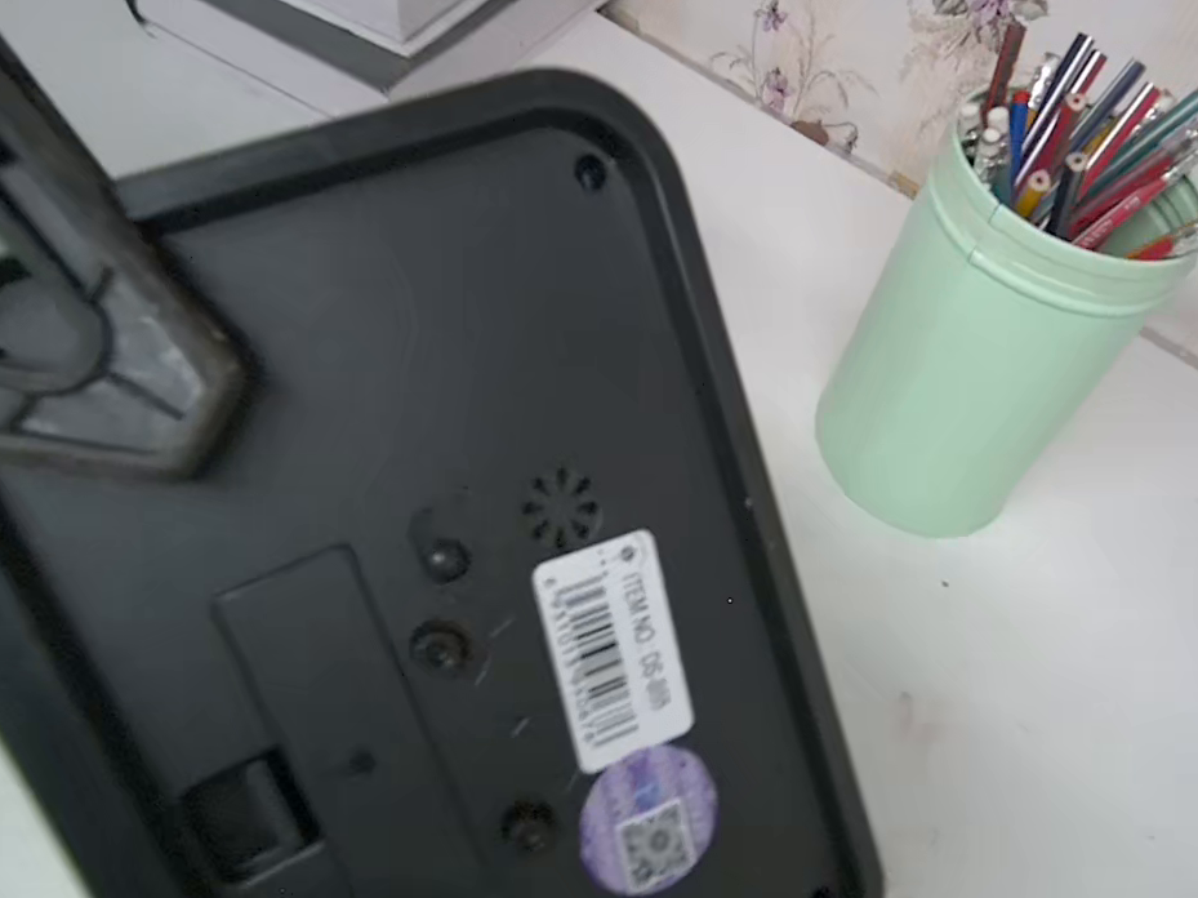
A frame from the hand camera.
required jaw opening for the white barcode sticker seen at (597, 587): 1.9 cm
